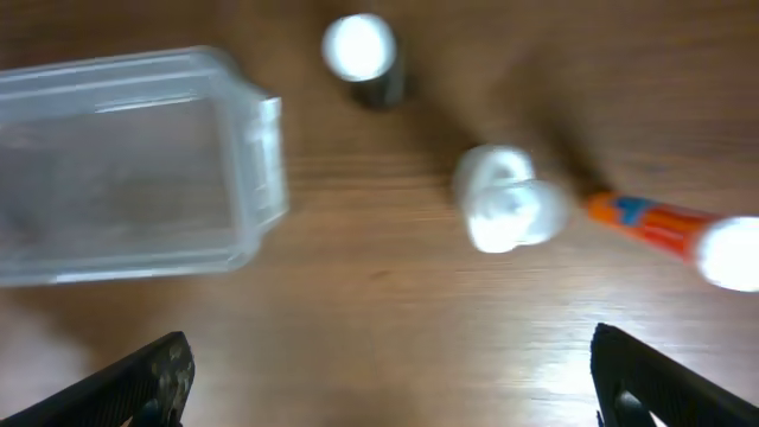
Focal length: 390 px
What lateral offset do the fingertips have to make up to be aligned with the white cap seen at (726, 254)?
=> Right by 15.6 cm
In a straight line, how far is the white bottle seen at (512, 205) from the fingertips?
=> 10.6 cm
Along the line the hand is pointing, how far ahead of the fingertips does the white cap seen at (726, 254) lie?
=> 7.6 cm
